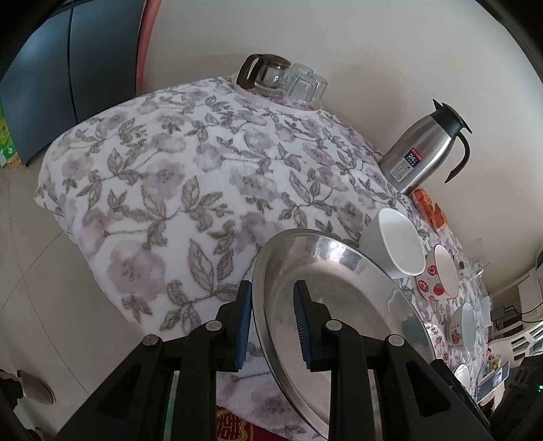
How far from the camera would you say the worktop at (204, 190) is? Its depth is about 260 mm.
So how far is the worktop at (204, 190) from the point at (361, 135)? That's roughly 534 mm.
In terms of distance from the camera, does the point at (258, 368) exceed the point at (212, 191)? (yes/no) No.
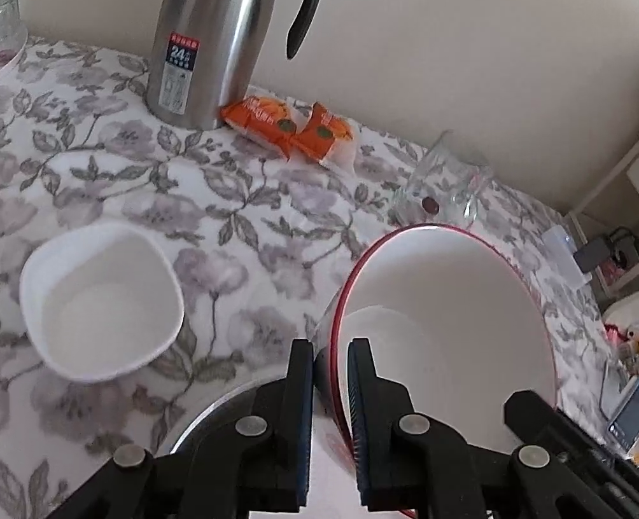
How far from the camera would you say the square white bowl at (102, 300) is? Its depth is about 279 mm.
So how far is the point at (632, 160) from the square white bowl at (102, 300)? That's roughly 878 mm.
In terms of distance from the camera, does the point at (67, 16) exceed the point at (17, 257)? (yes/no) Yes.
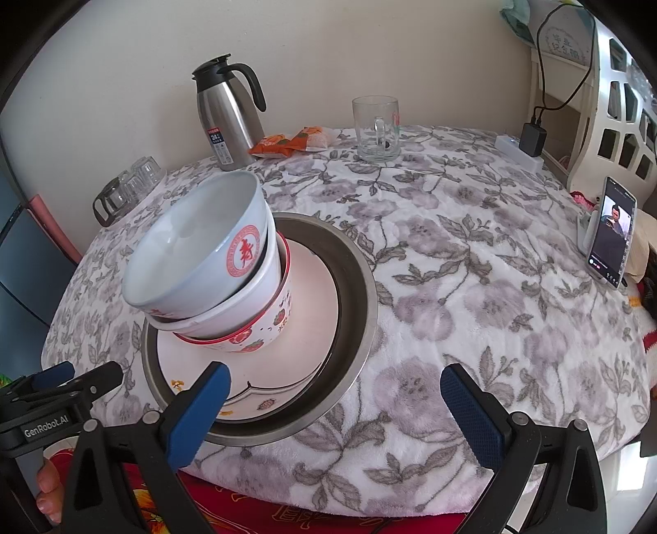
How far from the camera would you say the steel basin at (357, 287) is? Its depth is about 204 mm.
So how far is the red emblem at (244, 251) from the white plate at (311, 296)? That's roughly 96 mm.
In terms of distance from the camera, does the steel thermos at (226, 119) exceed the point at (445, 464)? (yes/no) Yes.
